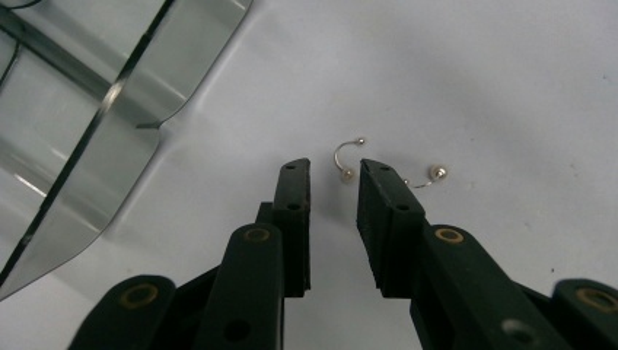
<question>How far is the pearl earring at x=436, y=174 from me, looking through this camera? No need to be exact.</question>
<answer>117 millimetres</answer>
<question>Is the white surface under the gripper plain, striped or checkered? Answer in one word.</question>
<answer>Plain</answer>
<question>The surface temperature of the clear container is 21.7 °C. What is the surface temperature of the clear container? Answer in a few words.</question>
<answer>21.7 °C</answer>
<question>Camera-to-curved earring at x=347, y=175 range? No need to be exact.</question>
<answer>119 millimetres</answer>
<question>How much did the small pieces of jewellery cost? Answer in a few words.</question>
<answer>Can't tell from the photo.</answer>
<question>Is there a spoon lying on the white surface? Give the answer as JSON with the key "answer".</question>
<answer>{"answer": "no"}</answer>
